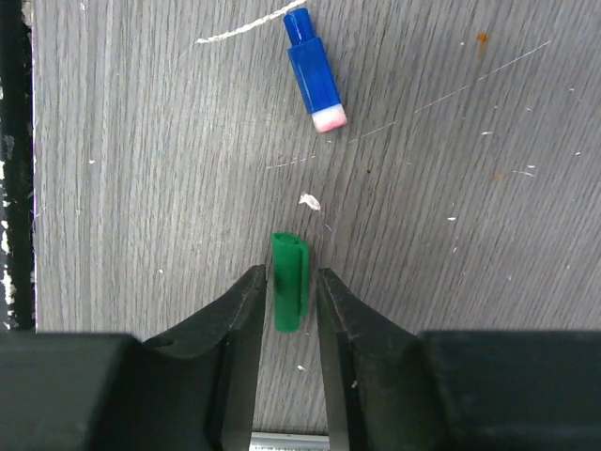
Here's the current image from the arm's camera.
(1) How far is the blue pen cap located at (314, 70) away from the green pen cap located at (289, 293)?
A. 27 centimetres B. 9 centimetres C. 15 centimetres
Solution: B.
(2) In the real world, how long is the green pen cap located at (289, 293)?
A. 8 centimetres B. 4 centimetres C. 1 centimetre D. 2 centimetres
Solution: B.
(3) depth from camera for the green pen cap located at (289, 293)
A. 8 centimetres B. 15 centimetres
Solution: B.
